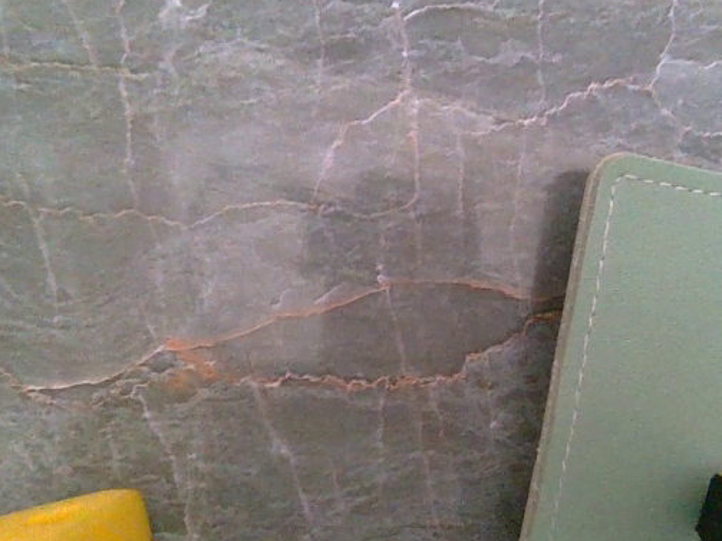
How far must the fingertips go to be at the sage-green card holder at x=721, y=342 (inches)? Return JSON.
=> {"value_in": 2.2}
